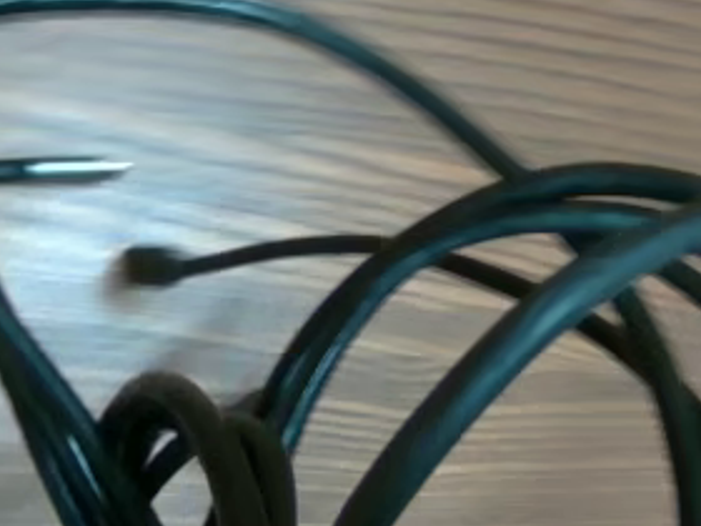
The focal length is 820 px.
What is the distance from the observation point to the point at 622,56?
34.5 cm

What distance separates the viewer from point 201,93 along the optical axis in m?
0.274

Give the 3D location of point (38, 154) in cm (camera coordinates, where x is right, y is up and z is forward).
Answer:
(-9.7, 3.4, 25.1)

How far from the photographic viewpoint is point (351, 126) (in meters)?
0.294

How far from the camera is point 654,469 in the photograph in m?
0.330

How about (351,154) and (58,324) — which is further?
(351,154)

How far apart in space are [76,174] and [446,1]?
0.503 ft

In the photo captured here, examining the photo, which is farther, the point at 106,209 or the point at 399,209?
the point at 399,209

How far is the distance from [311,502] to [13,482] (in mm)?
97

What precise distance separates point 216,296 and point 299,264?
0.031 metres

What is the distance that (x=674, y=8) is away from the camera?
1.178 feet

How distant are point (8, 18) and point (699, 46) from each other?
0.912 feet

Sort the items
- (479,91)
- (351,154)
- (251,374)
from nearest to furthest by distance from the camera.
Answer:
(251,374) → (351,154) → (479,91)

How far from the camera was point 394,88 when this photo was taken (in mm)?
302

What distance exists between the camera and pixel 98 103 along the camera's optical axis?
10.25 inches

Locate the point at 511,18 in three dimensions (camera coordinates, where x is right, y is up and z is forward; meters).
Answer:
(0.062, 0.094, 0.326)

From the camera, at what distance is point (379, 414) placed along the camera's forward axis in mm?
286

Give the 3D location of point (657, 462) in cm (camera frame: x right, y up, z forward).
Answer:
(12.3, -8.1, 33.1)

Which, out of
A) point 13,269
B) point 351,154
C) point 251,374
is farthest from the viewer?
point 351,154

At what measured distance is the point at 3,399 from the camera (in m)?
0.239

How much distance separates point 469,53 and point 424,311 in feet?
0.328

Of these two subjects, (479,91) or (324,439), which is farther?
(479,91)
